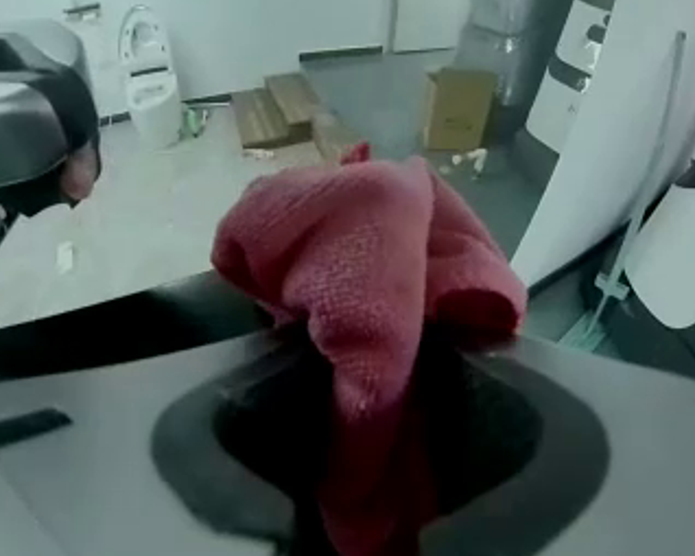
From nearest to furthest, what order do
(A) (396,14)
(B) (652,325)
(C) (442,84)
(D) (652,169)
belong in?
(D) (652,169) < (B) (652,325) < (C) (442,84) < (A) (396,14)

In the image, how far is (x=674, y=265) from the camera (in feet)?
2.434

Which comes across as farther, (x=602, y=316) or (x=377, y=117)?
(x=377, y=117)

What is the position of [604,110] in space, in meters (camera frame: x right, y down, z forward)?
(0.622, -0.356, 0.583)

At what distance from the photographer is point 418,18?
2.599 m

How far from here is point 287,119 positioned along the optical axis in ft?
7.326

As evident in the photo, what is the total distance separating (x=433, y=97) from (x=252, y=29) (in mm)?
1905

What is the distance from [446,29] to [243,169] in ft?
8.944

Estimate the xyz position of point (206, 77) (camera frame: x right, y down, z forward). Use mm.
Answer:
(-1319, -1679, 2468)

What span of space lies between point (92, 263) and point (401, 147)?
191.5cm

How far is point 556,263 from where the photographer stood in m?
1.103

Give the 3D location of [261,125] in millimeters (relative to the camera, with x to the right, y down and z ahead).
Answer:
(-699, -1135, 2345)

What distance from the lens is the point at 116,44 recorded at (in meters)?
1.950

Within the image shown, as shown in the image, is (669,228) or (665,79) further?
(669,228)

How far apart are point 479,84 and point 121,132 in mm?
2899

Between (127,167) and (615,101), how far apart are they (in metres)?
2.824

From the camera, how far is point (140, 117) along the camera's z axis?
2079 millimetres

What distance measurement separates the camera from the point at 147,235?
181.5cm

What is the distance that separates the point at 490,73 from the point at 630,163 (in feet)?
3.161

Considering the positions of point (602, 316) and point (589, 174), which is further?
point (602, 316)

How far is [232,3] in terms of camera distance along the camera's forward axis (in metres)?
2.019

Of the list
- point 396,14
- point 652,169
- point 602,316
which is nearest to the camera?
point 652,169

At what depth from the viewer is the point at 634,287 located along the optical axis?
892mm
